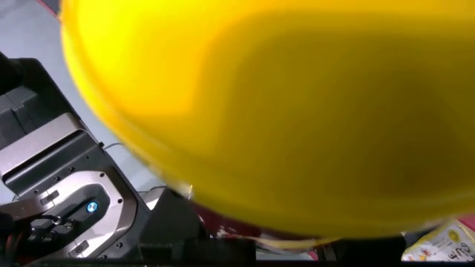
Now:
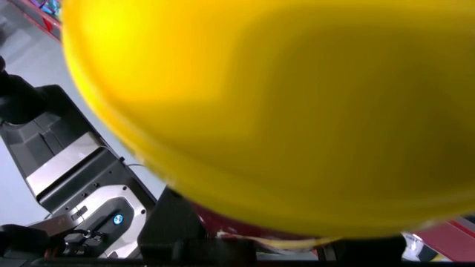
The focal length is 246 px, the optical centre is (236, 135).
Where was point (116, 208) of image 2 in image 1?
[90, 195]
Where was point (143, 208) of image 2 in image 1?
[120, 197]
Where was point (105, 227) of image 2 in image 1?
[77, 214]
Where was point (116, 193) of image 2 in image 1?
[92, 180]
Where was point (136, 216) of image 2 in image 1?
[112, 205]
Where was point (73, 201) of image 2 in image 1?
[44, 184]
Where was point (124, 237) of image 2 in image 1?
[97, 227]
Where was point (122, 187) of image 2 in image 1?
[99, 173]
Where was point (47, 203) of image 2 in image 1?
[14, 185]
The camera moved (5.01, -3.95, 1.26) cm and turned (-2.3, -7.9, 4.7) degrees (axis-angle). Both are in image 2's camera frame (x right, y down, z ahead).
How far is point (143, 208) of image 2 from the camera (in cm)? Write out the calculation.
Match in image 1: (120, 197)
Lens distortion: small
With the camera's turn undone = (120, 197) rotated by (2.3, 7.9, -4.7) degrees = (165, 191)
Shift in x = 165 - 143 = 22 px
Pixels from centre = 165 - 236 = -71 px
Depth = (focal length * move right - pixels from centre * move ahead) / shift = (246 * 5.01 - (-71) * 1.26) / 22 = (1232.46 - (-89.46)) / 22 = 1321.92 / 22 = 60.1 cm
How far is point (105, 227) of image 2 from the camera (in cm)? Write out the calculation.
Match in image 1: (77, 214)
Lens distortion: small
With the camera's turn undone = (77, 214) rotated by (2.3, 7.9, -4.7) degrees = (129, 208)
Shift in x = 129 - 105 = 24 px
Pixels from centre = 129 - 236 = -107 px
Depth = (focal length * move right - pixels from centre * move ahead) / shift = (246 * 5.01 - (-107) * 1.26) / 24 = (1232.46 - (-134.82)) / 24 = 1367.28 / 24 = 57.0 cm
